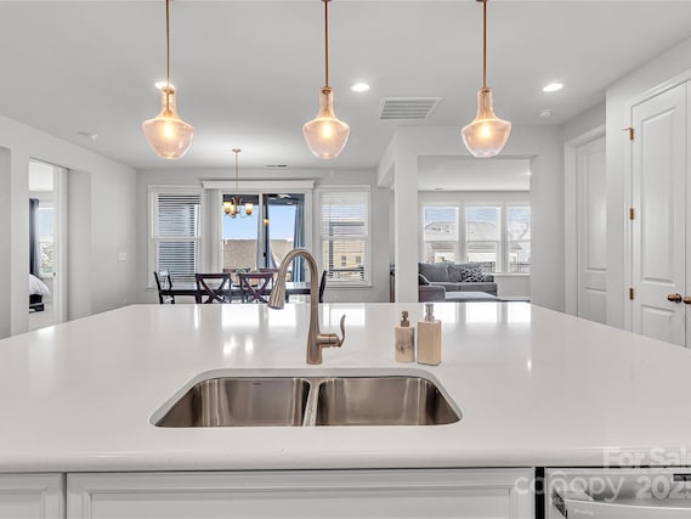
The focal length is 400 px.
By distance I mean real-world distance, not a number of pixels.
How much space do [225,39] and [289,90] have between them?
892 mm

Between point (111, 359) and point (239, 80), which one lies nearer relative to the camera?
point (111, 359)

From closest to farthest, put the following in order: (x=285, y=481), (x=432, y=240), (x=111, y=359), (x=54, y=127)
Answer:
(x=285, y=481)
(x=111, y=359)
(x=54, y=127)
(x=432, y=240)

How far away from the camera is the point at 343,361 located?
1123mm

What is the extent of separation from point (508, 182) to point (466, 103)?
4.85 meters

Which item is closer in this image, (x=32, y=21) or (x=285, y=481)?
(x=285, y=481)

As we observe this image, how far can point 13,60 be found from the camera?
111 inches

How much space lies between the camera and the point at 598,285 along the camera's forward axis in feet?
12.9

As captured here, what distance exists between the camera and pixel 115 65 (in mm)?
2899

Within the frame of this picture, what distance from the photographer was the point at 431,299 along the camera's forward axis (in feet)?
19.1

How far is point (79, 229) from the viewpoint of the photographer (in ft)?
18.0

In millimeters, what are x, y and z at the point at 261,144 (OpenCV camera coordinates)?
(-1068, -1467, 5115)

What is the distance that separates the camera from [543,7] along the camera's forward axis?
2.26 m

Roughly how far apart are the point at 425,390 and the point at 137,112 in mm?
4033

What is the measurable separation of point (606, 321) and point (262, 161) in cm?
480

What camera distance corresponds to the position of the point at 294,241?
280 inches

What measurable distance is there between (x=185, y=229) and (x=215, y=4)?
509 centimetres

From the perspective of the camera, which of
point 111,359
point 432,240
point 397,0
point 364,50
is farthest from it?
point 432,240

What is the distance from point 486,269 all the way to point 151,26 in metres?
8.13

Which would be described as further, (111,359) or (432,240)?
(432,240)

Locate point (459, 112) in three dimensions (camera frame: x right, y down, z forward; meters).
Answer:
(1.13, -1.45, 4.00)

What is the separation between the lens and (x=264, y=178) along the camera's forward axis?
6759 mm

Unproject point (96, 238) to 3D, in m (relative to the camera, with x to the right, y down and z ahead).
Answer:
(-3.49, -0.29, 5.60)
